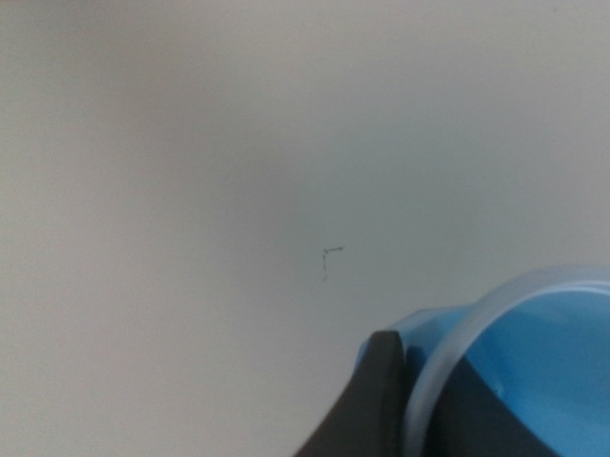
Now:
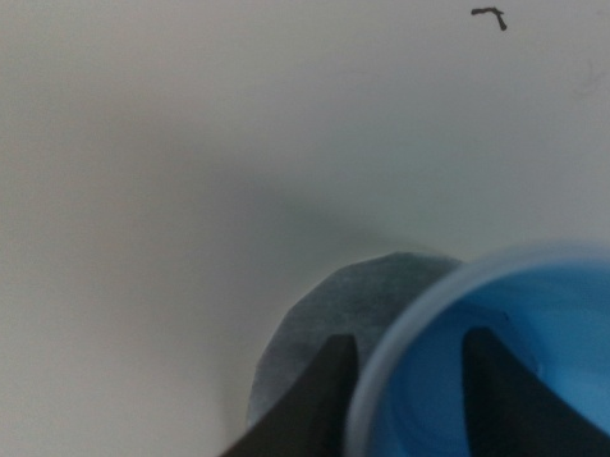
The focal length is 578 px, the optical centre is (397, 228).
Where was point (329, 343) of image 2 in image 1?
on the gripper
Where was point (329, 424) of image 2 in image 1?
on the gripper
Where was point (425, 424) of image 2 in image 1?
out of view
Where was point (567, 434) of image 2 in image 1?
on the gripper
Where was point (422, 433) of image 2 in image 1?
out of view
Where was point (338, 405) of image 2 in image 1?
on the gripper
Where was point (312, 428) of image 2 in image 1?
on the gripper
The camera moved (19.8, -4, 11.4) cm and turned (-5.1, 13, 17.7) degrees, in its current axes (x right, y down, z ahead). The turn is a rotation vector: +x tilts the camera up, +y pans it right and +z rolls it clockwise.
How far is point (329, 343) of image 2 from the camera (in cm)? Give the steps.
In image 1: it moves with the camera, so can't triangulate
Depth by eye ≈ 11.2 cm
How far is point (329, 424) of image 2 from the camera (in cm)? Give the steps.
In image 1: it moves with the camera, so can't triangulate
Depth by eye ≈ 8.5 cm
